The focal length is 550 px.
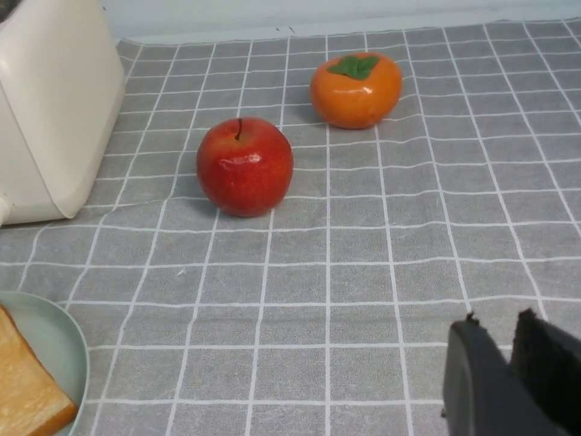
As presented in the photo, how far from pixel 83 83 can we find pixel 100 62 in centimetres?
5.7

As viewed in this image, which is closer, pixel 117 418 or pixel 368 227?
pixel 117 418

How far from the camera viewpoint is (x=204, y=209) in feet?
1.65

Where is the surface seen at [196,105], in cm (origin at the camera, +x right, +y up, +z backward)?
(-11.0, 13.3, -64.8)

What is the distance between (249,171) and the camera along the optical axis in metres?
0.44

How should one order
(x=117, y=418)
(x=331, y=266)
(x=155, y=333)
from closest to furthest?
1. (x=117, y=418)
2. (x=155, y=333)
3. (x=331, y=266)

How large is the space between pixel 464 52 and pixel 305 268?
39.8 cm

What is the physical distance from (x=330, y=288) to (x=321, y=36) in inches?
17.66

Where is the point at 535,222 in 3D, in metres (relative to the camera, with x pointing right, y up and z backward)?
(0.201, -0.004, -0.455)

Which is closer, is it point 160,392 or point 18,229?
point 160,392

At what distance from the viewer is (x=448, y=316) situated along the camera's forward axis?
38.9 cm

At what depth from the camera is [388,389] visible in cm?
35.3

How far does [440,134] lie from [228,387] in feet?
1.11

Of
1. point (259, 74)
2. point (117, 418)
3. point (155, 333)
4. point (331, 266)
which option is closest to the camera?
point (117, 418)

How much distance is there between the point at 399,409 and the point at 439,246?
0.15m

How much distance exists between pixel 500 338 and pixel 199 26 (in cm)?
59.6

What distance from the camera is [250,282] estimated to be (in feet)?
1.42

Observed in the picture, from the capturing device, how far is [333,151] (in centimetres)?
55.6

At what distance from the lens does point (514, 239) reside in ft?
1.45

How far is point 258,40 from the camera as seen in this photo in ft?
2.50

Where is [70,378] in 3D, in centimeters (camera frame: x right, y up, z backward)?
(-15.0, -10.9, -37.3)

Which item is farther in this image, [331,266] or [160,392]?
[331,266]

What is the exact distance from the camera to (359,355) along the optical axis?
14.67 inches
